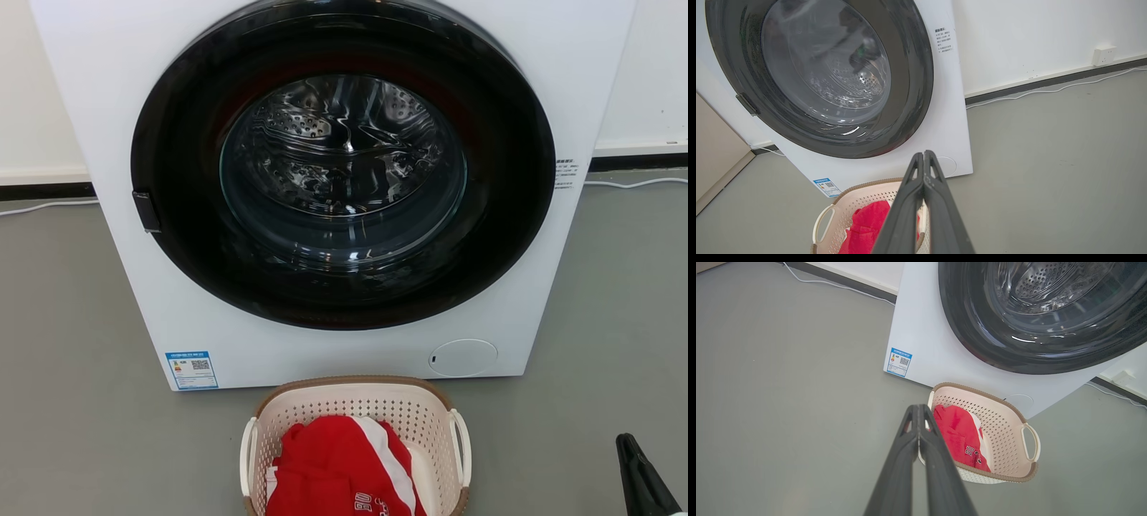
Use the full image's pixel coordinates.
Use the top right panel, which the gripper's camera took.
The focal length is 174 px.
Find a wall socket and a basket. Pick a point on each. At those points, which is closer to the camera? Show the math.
Wall socket: pixel (1103, 55), depth: about 104.1 cm
Basket: pixel (861, 197), depth: about 63.1 cm
Depths: 63.1 < 104.1
Closer: basket
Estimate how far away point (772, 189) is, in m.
1.04
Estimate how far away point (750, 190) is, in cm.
109.6
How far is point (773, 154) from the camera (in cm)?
145.2
